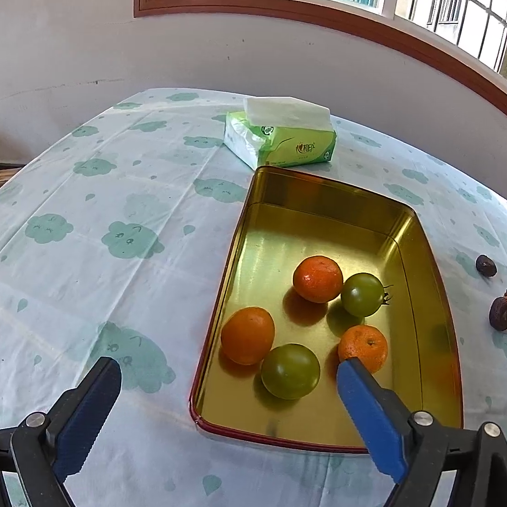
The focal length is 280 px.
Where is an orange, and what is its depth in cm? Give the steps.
Location: (318, 276)
Opposite edges: (317, 255), (317, 303)
Apparent size = 303 − 255 = 48 px
Physical size ≈ 3.7 cm
Depth = focal length × physical size / apparent size = 280 × 3.7 / 48 = 21.6 cm
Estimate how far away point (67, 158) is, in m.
0.352
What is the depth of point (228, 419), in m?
0.167
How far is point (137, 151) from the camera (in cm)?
36.2
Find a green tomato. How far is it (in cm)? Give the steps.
Location: (290, 370)
Opposite edges: (260, 371), (320, 371)
Apparent size = 320 − 260 = 60 px
Physical size ≈ 3.7 cm
Depth = focal length × physical size / apparent size = 280 × 3.7 / 60 = 17.3 cm
